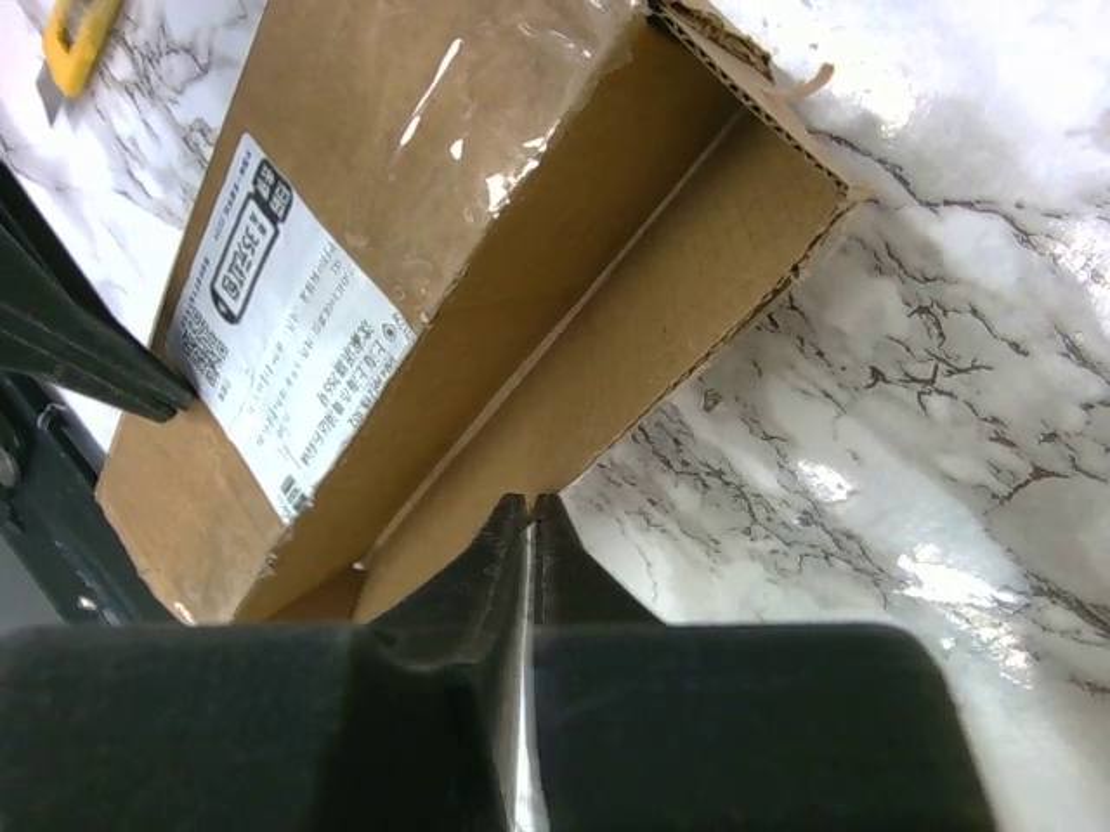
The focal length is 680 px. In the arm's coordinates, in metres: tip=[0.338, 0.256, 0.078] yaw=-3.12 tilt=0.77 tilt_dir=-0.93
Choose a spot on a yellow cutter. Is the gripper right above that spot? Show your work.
Yellow cutter: pixel (71, 51)
Going straight down, the gripper lands at: (647, 432)
Offset right in the picture ≈ -0.245 m
Offset up in the picture ≈ 0.132 m
Picture right, in the arm's axes = (cos(yaw), sin(yaw)) = (cos(-3.12), sin(-3.12)) = (-1.000, -0.022)
Picture up, in the arm's axes = (-sin(yaw), cos(yaw)) = (0.022, -1.000)
Move = offset right × picture right + offset up × picture up = -0.245 × (-1.000, -0.022) + 0.132 × (0.022, -1.000) = (0.248, -0.127) m
New position = tip + move = (0.338, 0.256) + (0.248, -0.127) = (0.586, 0.129) m
Length of the move = √(0.248² + (-0.127)²) = 0.279 m
Lined up (within 0.02 m)? 0.279 ≥ 0.02, so no
